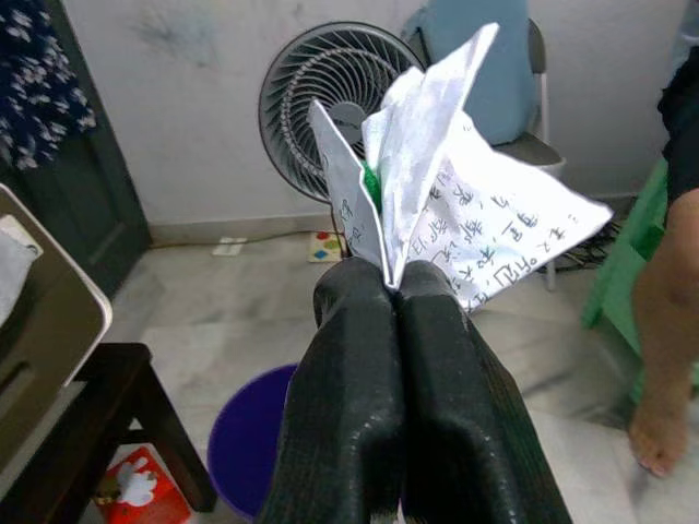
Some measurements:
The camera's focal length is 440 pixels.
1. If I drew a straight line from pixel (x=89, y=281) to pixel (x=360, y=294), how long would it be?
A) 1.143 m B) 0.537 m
B
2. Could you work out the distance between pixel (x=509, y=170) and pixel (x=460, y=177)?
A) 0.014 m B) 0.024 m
A
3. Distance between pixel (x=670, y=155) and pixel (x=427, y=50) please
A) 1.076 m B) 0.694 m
B
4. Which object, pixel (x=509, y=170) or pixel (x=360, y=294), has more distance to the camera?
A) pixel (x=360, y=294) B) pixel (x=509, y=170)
B
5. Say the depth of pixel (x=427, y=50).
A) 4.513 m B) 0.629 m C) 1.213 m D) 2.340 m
C
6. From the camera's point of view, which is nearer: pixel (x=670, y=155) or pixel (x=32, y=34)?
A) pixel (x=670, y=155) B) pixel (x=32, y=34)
A
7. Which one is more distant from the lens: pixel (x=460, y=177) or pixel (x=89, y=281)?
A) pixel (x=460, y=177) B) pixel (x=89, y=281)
B
